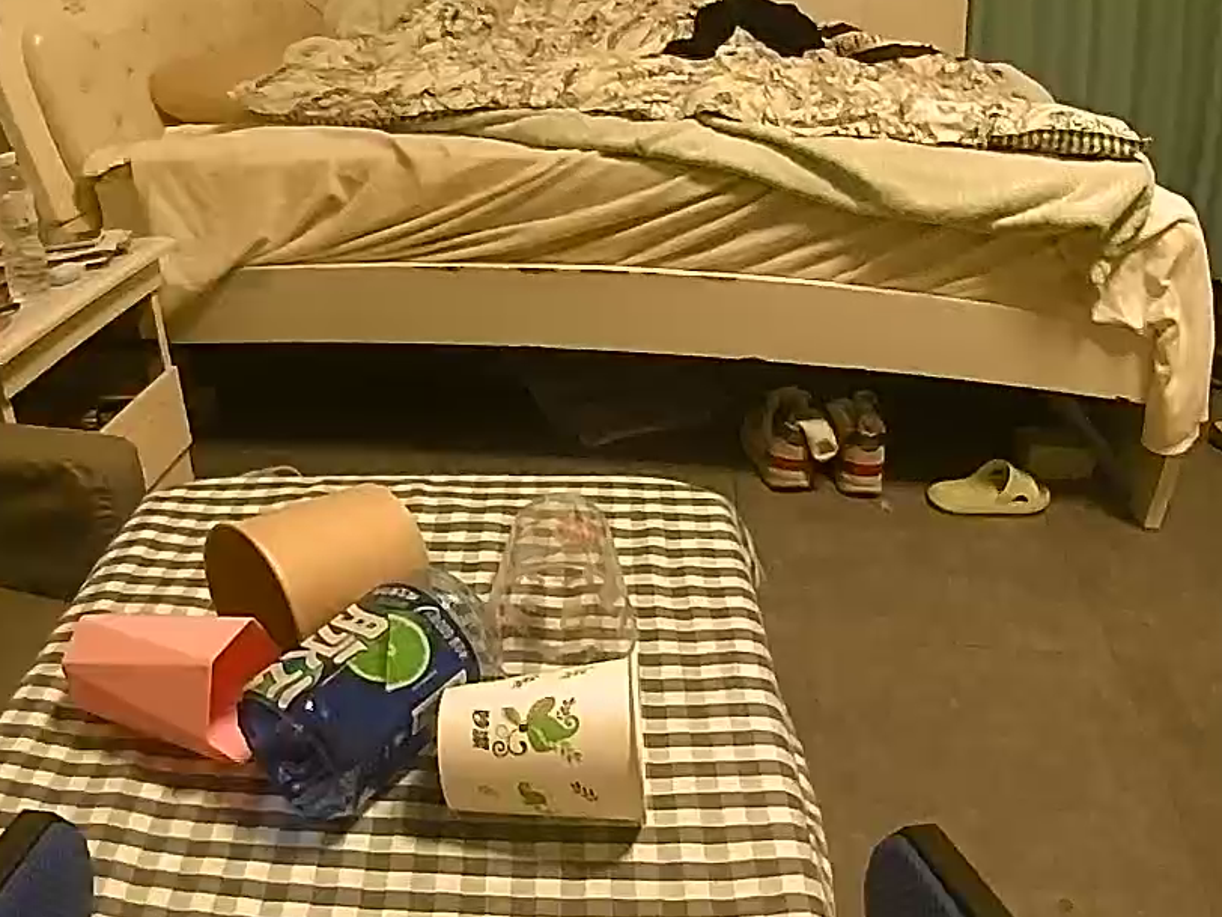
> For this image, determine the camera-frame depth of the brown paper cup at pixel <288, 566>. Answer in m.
0.41 meters
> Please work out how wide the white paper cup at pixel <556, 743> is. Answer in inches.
2 inches
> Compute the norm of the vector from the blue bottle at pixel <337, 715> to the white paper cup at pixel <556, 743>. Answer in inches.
3 inches
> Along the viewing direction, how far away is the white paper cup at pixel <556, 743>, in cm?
35 centimeters
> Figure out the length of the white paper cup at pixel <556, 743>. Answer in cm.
8 centimeters
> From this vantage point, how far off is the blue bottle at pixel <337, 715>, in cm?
36 centimeters
